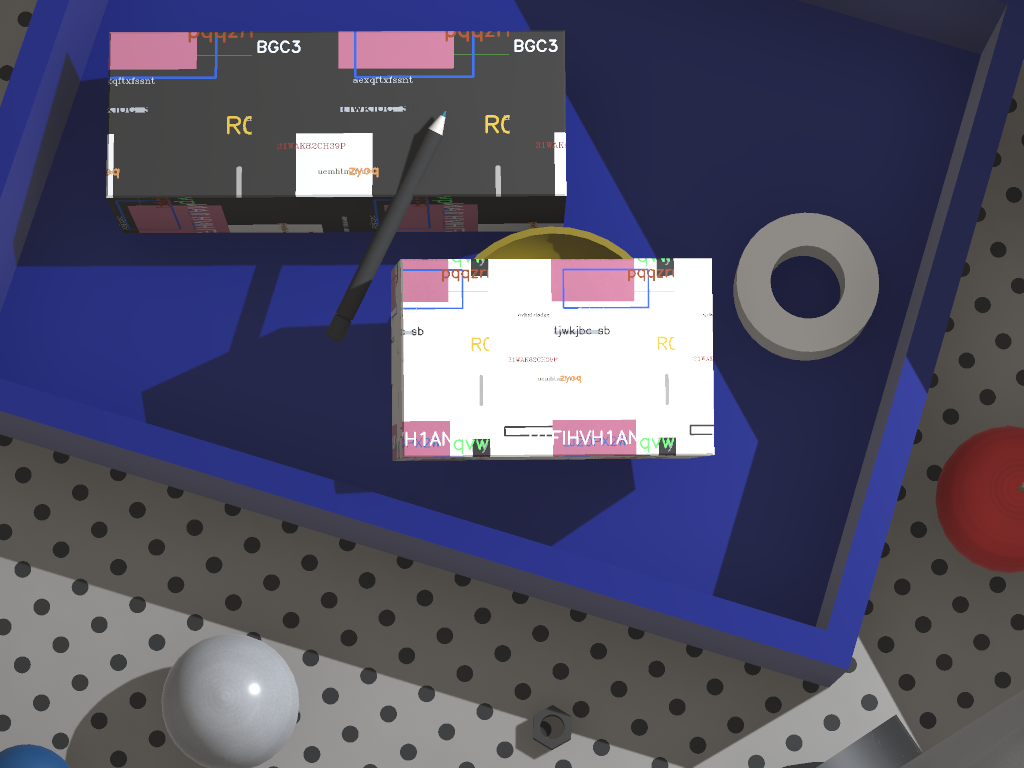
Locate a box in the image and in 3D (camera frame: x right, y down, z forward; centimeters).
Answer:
(334, 130), at (-7.4, -10.6, 131.5)

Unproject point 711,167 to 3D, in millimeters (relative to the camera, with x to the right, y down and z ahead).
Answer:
(87, -95, 1378)

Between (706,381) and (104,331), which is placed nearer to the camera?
(706,381)

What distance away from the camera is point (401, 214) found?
130.9cm

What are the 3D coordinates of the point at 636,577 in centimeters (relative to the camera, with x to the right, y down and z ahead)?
(5.0, 7.8, 127.1)

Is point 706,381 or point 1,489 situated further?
point 1,489

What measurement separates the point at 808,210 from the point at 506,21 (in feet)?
0.515

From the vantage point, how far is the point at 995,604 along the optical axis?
1345 mm

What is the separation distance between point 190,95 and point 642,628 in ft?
0.964

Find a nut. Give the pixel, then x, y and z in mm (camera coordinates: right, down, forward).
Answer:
(555, 713), at (18, 139, 1327)

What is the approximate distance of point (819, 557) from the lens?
1346mm

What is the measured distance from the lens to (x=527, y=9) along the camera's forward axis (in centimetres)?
139.1

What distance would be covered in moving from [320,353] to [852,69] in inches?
10.44

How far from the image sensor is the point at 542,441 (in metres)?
1.257

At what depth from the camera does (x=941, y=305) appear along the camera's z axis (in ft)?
4.242

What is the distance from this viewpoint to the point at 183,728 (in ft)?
4.220

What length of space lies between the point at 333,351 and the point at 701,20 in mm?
219

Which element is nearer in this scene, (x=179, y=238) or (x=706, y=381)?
(x=706, y=381)

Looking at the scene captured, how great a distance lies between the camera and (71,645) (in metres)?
1.340
